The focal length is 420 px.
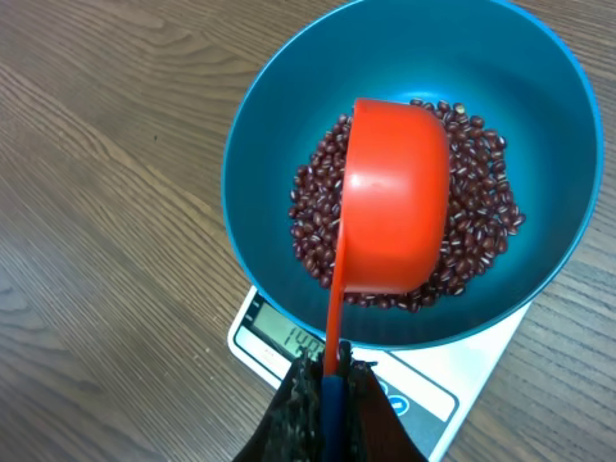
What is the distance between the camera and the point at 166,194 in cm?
35.8

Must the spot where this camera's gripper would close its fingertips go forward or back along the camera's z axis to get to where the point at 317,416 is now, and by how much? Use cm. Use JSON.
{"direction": "back", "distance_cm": 2.5}

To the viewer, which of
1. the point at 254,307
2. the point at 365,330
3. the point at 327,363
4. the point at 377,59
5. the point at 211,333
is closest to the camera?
the point at 327,363

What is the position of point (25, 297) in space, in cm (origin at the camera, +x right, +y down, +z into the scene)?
(-25.2, 5.9, 39.3)

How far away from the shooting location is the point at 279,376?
267mm

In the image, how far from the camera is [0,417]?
0.371 metres

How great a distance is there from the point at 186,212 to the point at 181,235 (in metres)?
0.019

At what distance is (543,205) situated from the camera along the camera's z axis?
19.0 cm

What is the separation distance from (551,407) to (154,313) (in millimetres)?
280

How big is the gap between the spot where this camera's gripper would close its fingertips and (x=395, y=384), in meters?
0.156

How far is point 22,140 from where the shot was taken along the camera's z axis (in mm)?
447

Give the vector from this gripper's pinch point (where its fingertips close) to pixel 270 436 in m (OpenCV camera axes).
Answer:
(-0.013, -0.005, -0.034)

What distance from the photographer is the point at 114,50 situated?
0.426m

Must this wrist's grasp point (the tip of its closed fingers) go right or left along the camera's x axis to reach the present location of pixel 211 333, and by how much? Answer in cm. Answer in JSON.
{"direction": "left", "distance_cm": 7.8}

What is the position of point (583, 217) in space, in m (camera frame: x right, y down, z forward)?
(0.100, -0.005, 0.143)

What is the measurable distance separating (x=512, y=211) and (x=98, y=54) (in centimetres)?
42.4

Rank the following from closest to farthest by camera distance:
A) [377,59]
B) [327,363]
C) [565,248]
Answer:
[327,363]
[565,248]
[377,59]

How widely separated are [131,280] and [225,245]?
3.52 inches

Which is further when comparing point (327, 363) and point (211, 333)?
point (211, 333)

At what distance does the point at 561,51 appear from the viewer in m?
0.158

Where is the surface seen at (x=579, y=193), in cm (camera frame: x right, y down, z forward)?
(10.8, -1.5, 15.6)

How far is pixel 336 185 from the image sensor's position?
23.3 centimetres

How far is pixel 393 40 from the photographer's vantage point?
0.217m

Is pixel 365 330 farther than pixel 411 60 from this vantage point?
No

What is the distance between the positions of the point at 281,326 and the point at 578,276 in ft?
0.597

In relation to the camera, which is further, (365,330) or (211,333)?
(211,333)

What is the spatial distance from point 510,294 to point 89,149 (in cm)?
38.9
